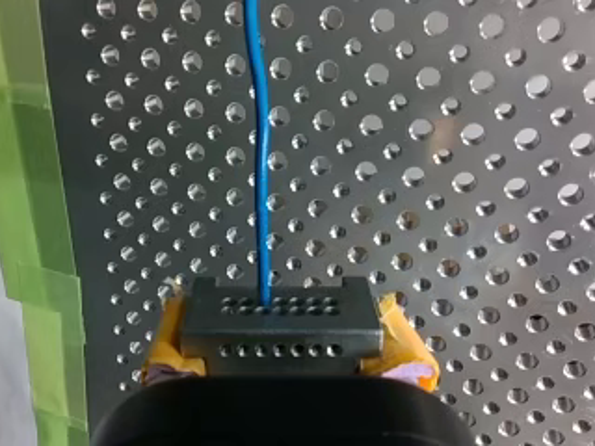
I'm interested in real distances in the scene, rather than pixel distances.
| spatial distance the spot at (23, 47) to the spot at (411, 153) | 19 cm |
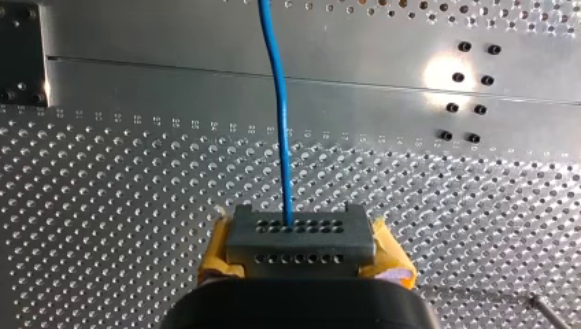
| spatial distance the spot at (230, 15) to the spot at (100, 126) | 18 cm |
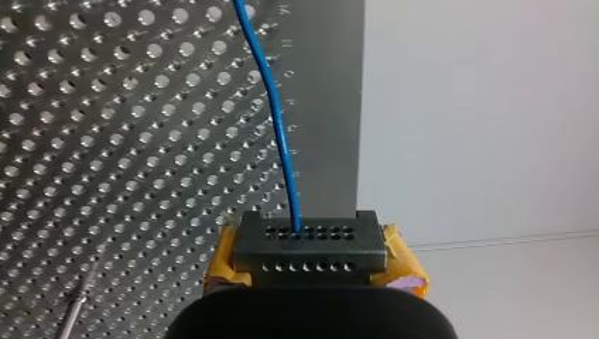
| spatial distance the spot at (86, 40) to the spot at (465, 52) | 33 cm |
